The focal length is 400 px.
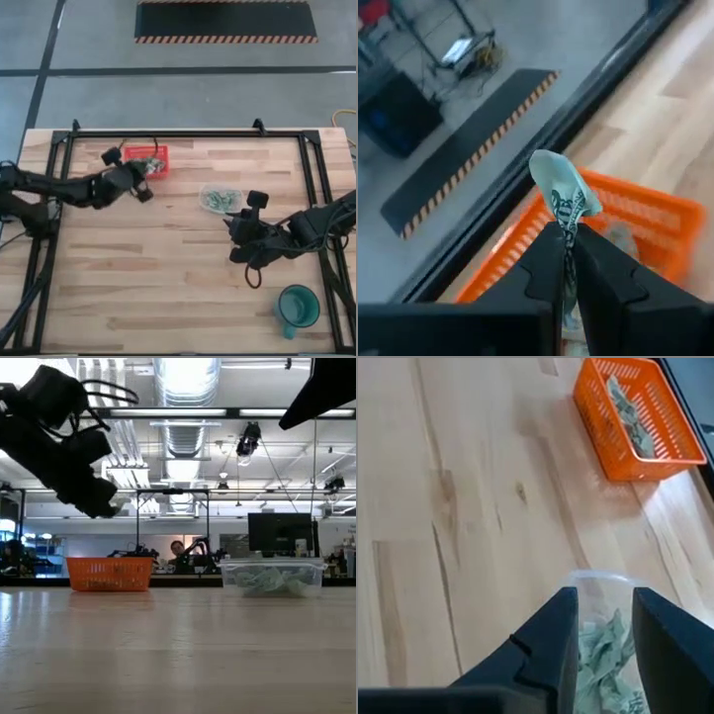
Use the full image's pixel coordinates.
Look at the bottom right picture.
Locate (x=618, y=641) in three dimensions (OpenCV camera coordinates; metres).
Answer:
(0.065, 0.083, 0.308)

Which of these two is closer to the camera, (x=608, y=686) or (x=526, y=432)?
(x=608, y=686)

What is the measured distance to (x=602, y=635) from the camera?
31.7 cm

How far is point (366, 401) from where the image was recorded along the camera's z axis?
1.128ft

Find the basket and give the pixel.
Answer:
(631, 416)

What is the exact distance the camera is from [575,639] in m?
0.084

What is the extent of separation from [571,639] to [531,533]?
0.275 m

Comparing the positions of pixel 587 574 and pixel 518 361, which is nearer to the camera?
pixel 587 574

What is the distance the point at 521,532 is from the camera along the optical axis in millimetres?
349

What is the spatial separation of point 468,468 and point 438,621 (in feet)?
0.453

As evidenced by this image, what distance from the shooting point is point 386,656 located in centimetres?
26.2

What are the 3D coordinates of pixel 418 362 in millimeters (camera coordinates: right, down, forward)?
(-108, -163, 389)

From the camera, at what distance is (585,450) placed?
435mm

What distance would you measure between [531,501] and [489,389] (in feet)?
0.432

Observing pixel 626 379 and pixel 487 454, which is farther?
pixel 626 379

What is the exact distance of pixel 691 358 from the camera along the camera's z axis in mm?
2665

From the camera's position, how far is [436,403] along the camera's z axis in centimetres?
37.5

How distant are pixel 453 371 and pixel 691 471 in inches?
12.21
